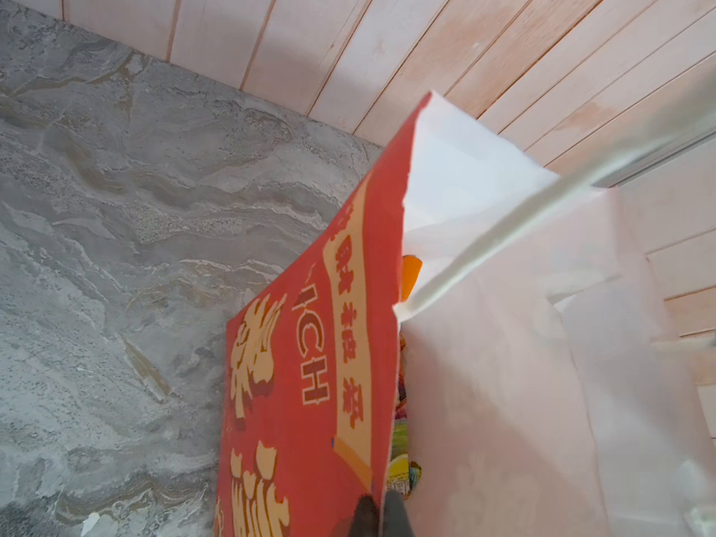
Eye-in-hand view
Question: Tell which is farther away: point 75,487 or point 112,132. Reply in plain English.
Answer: Probably point 112,132.

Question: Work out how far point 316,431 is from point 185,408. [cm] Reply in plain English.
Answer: My estimate is 22.5 centimeters.

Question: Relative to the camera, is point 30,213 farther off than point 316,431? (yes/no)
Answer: yes

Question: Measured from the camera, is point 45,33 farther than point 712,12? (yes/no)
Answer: no

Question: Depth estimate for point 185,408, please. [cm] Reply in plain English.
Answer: Roughly 29.2 centimeters.

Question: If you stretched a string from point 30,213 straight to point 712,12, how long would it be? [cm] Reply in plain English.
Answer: Straight line: 66.7 centimeters.

